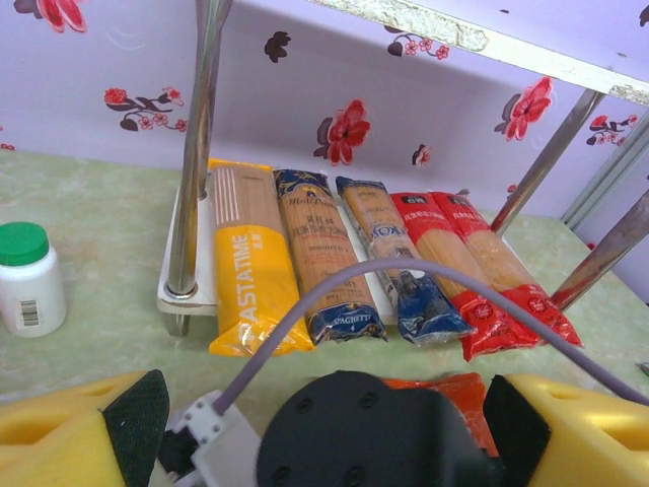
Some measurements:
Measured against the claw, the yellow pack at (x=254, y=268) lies left.
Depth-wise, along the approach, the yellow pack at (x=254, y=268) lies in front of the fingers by 25 cm.
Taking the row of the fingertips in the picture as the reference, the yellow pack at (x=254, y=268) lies above it.
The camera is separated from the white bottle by 34 cm.
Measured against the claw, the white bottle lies left.
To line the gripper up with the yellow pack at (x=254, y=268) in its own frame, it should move 7 cm left and 13 cm down.
